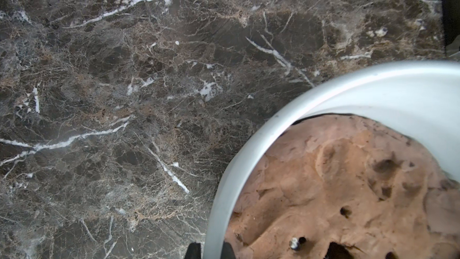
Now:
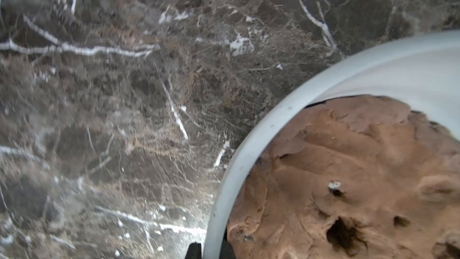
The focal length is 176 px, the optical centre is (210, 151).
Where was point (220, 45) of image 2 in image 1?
[191, 96]
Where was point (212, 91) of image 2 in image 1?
[198, 138]
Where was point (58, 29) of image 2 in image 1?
[26, 133]
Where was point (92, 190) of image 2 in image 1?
out of view
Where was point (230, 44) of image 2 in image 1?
[200, 92]
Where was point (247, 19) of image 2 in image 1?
[208, 66]
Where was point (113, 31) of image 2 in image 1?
[84, 117]
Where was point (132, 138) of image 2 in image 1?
[133, 212]
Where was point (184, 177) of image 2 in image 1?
[198, 231]
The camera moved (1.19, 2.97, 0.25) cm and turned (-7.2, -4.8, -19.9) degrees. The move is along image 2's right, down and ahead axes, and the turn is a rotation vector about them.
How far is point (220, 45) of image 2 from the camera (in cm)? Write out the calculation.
In image 1: (191, 96)
Lens distortion: small, but non-square pixels can throw off triangulation
Depth ≈ 24.5 cm
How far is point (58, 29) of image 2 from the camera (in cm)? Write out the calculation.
In image 1: (26, 133)
Lens distortion: small, but non-square pixels can throw off triangulation
Depth ≈ 27.1 cm
